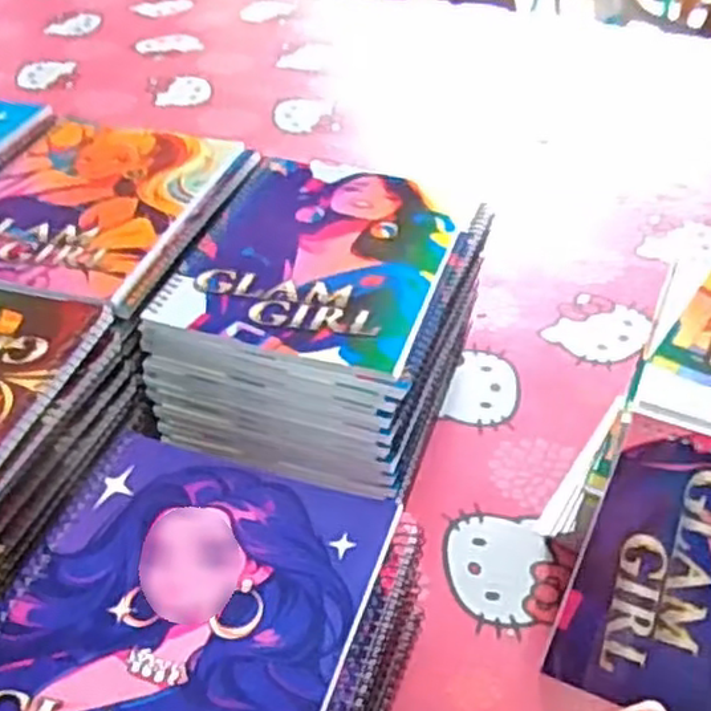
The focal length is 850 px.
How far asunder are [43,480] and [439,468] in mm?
246

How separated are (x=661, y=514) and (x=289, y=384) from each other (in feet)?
0.669

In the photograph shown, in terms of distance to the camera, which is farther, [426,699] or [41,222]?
[41,222]

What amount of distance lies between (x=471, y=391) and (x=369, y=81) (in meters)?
0.519

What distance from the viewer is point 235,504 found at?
1.299 feet

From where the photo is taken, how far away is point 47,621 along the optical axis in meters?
0.344

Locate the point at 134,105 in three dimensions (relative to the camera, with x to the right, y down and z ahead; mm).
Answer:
(-240, -266, 954)

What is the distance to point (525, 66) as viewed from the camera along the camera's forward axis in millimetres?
1050

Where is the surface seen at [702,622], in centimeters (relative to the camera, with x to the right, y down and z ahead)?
(17.1, 13.3, 41.6)

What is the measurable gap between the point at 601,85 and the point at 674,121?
0.112 metres

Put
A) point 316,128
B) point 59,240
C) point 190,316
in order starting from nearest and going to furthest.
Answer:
1. point 190,316
2. point 59,240
3. point 316,128

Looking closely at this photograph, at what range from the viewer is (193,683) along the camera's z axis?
0.326 metres

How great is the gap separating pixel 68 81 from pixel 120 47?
112mm

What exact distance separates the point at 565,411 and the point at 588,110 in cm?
48.6

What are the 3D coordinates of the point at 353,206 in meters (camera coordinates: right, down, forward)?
(-0.002, -0.094, 0.571)

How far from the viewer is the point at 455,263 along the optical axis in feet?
1.756

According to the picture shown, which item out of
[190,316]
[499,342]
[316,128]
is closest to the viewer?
[190,316]

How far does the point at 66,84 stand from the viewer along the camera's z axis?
100.0 cm

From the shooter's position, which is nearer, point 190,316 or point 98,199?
point 190,316

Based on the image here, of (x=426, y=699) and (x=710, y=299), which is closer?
(x=426, y=699)

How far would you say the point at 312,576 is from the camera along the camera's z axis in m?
0.366

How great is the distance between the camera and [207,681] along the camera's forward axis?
32.7 centimetres

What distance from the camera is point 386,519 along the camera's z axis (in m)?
0.390
